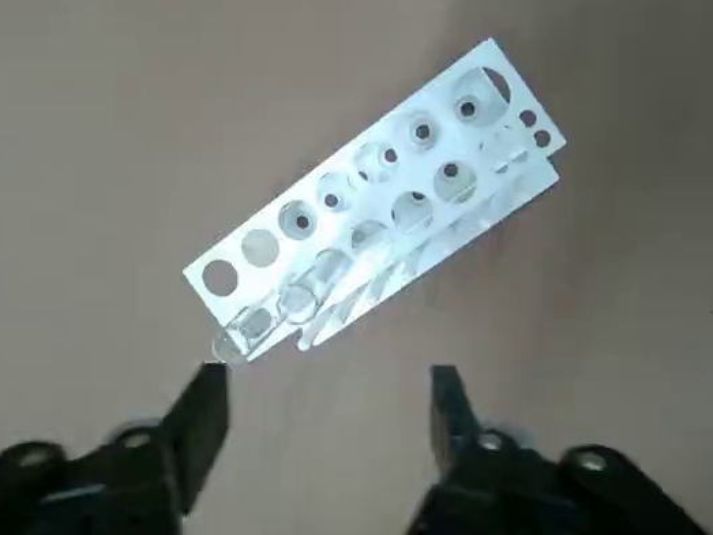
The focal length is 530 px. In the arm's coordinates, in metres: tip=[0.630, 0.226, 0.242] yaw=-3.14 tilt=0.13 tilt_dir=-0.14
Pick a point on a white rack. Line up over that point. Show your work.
White rack: pixel (378, 201)
Spot straight below the gripper: (383, 275)
Error right in the image ≈ -0.003 m
Error up in the image ≈ 0.043 m
Image right, in the arm's axes = (cos(yaw), sin(yaw)) = (cos(-3.14), sin(-3.14)) = (-1.000, -0.002)
Image up, in the arm's axes = (-sin(yaw), cos(yaw)) = (0.002, -1.000)
Move = error right × image right + error up × image up = -0.003 × (-1.000, -0.002) + 0.043 × (0.002, -1.000) = (0.003, -0.043) m
Goal = tip + move = (0.630, 0.226) + (0.003, -0.043) = (0.633, 0.183) m
Distance to move = √(0.003² + (-0.043)²) = 0.043 m
Lined up before the move (within 0.02 m)? 0.043 ≥ 0.02, so no
